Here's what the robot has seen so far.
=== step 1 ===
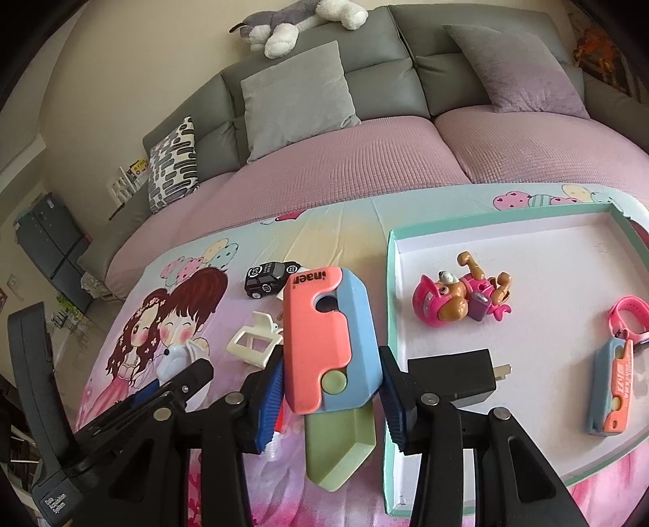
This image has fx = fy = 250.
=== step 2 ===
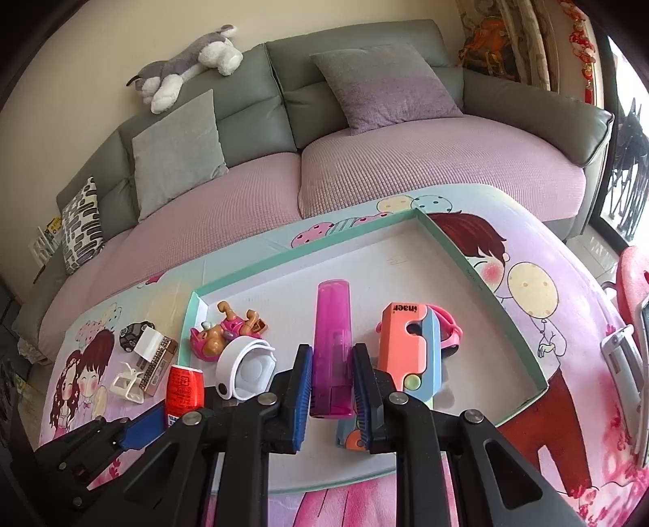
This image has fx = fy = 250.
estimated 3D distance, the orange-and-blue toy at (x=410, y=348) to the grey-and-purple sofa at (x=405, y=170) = 382 millimeters
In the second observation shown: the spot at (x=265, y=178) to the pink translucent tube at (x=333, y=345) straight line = 585 millimeters
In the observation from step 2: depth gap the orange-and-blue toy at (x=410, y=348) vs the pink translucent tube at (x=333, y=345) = 28 millimeters
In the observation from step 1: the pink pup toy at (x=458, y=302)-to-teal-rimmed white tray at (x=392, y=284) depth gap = 44 millimeters
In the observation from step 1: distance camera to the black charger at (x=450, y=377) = 120 millimeters
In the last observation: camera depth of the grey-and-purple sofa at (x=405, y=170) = 418 millimeters
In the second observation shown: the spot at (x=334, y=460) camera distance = 151 millimeters
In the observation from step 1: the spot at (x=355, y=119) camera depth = 639 millimeters
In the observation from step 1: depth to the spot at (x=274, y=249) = 333 millimeters
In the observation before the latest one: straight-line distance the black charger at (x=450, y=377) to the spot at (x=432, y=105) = 897 millimeters
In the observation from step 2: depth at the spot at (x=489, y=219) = 260 millimeters
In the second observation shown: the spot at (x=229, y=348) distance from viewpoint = 185 millimeters
